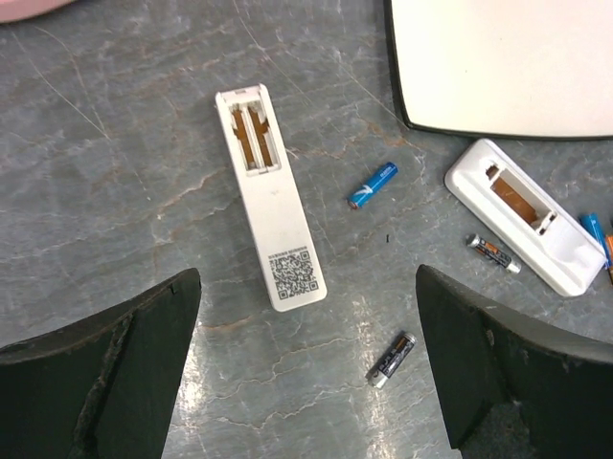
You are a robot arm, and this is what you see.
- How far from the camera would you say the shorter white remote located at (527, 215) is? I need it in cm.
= 27.4
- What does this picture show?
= It shows a gripper's view of two white remote-like devices and some loose batteries on a grey stone-like surface.
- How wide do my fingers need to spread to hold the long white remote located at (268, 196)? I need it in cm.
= 3.5
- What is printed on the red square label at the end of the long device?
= The label isn't red; it's a black-and-white QR-style code.
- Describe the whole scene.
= Two white battery-powered devices with open, empty-looking compartments lie on a grey, veined, stone-like surface, with several loose batteries around them. A white panel with a dark edge sits at the upper right, and part of a pinkish object shows at the upper left. Two black gripper fingers reach in from the bottom.
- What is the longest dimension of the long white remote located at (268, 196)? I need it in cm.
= 14.7
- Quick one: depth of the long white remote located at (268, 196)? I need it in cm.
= 23.9
